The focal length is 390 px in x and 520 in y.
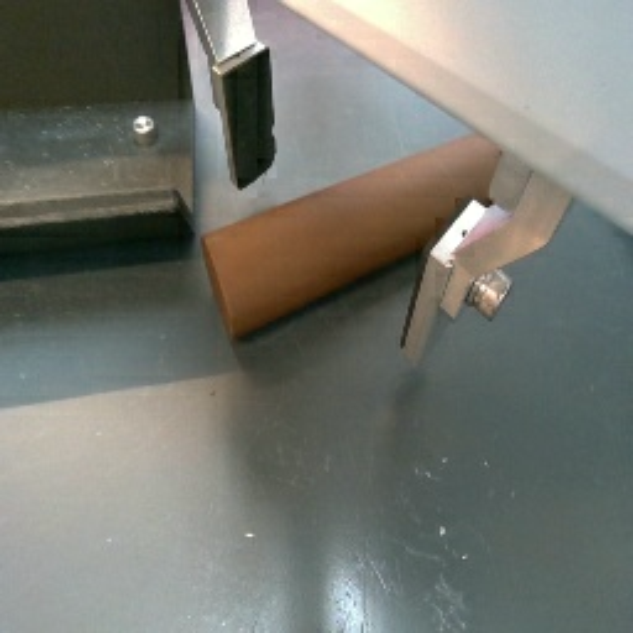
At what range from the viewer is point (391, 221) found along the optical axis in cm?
14.8

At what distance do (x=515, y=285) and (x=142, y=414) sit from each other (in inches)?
5.99

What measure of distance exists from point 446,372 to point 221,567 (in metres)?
0.091

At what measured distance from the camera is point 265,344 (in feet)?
0.469

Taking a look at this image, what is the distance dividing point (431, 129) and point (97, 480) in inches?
8.03

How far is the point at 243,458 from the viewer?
4.82 inches

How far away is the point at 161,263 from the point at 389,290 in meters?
0.094

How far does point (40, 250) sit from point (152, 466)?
8.6cm

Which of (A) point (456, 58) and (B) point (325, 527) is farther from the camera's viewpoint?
(B) point (325, 527)

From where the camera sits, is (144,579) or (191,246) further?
(191,246)

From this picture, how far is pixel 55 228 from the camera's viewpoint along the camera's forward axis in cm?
12.4

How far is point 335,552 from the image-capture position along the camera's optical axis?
11.1cm

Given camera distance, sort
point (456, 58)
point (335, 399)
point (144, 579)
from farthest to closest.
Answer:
point (335, 399)
point (144, 579)
point (456, 58)

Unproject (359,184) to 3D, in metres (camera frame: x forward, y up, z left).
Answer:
(0.153, 0.039, -0.020)

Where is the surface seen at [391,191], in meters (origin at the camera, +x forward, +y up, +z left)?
(0.151, 0.037, -0.032)

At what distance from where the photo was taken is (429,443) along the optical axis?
0.128m

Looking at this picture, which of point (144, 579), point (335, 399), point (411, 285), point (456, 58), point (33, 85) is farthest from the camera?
point (33, 85)

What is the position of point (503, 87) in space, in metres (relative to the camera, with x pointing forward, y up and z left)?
(0.064, 0.029, -0.032)

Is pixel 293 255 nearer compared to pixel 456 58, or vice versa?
pixel 456 58

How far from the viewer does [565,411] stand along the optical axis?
13.7cm

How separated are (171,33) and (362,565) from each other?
0.624 ft

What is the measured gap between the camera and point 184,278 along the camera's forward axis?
0.511 ft

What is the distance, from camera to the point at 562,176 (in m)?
0.063
